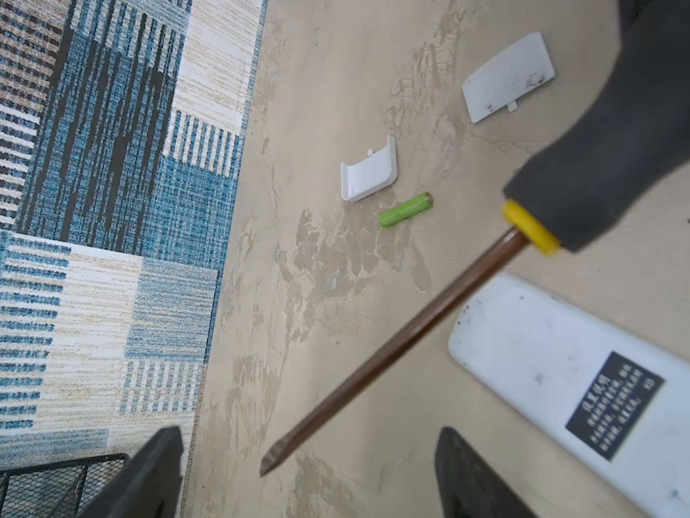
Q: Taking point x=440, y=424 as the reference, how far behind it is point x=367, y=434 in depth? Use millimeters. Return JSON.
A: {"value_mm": 38}
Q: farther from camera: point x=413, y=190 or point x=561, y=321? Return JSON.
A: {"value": "point x=413, y=190"}
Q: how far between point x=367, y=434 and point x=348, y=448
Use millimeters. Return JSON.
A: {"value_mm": 22}
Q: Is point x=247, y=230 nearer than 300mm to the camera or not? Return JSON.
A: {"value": false}
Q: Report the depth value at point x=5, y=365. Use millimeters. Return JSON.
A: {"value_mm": 361}
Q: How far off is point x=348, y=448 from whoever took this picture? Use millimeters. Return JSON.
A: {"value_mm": 272}
